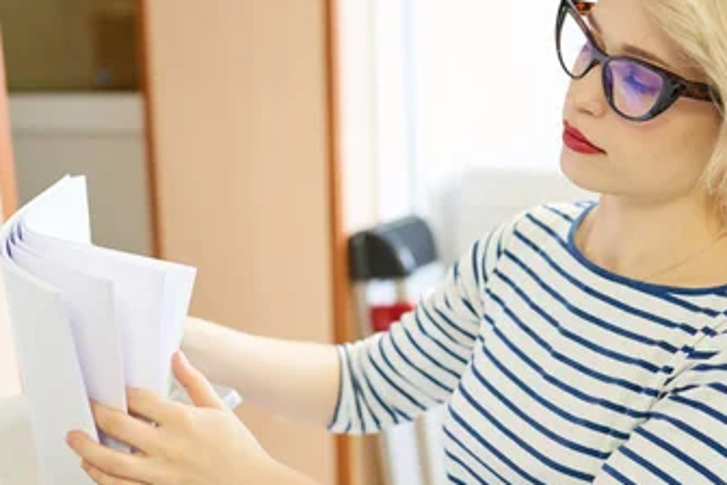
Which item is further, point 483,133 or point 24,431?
point 483,133

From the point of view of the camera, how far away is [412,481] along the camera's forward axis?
2.12 m

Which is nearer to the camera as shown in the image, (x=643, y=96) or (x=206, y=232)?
(x=643, y=96)

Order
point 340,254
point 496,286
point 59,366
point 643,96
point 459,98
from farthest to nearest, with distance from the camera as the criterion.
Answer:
point 459,98, point 340,254, point 496,286, point 643,96, point 59,366

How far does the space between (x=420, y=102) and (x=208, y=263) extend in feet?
1.79

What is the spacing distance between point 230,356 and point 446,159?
1356 millimetres

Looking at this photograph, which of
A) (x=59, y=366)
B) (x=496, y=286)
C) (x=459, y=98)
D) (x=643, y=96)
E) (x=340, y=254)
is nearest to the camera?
(x=59, y=366)

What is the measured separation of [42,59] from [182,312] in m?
2.19

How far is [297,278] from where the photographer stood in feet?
6.76

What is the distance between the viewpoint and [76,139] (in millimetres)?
2544

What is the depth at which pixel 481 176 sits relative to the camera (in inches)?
89.0

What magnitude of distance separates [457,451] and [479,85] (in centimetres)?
156

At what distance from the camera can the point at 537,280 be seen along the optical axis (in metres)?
0.99

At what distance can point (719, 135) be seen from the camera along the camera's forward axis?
869 millimetres

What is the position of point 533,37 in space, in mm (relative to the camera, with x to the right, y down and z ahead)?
(395, -475, 2527)

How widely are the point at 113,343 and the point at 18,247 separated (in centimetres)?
11

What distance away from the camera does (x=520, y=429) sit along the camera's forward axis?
3.03 feet

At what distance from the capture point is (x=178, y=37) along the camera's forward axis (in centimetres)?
207

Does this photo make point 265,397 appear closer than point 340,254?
Yes

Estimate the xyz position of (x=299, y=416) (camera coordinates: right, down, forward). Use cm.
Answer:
(-7, 19, 115)

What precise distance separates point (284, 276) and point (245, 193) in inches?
6.9

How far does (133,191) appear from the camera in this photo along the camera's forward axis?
247 cm

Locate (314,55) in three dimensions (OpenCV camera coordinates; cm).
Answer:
(-9, -34, 194)
